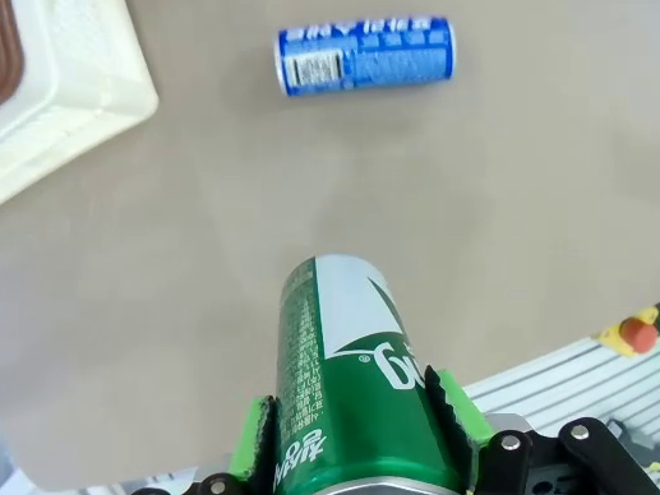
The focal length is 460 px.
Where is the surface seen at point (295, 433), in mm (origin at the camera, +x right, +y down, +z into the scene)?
(-9, 46, 109)

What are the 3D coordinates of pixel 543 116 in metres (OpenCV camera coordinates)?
(0.189, -0.119, 0.371)

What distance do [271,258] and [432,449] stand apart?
0.309 m

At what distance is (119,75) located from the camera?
306 millimetres

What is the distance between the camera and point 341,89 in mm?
370

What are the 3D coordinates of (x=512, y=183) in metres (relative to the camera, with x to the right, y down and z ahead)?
(0.160, -0.059, 0.383)

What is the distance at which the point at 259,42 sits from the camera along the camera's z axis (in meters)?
0.363

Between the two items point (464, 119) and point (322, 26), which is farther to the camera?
point (464, 119)

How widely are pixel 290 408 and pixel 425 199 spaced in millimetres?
295

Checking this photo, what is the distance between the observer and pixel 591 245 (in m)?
0.392

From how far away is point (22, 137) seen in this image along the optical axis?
242mm

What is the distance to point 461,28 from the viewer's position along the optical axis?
14.09 inches

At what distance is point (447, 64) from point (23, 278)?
0.444 m

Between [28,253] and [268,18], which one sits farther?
[28,253]

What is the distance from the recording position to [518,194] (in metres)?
0.384

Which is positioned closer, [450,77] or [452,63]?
[452,63]

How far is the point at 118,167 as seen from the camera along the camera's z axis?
0.383 meters

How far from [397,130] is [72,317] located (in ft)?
1.172

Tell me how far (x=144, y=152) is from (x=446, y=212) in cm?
26.9

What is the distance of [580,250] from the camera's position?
1.290ft

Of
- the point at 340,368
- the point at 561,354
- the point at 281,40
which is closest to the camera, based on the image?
the point at 340,368

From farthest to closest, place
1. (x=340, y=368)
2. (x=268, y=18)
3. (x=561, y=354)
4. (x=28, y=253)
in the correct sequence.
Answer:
(x=561, y=354)
(x=28, y=253)
(x=268, y=18)
(x=340, y=368)

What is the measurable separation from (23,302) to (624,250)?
61.6 centimetres
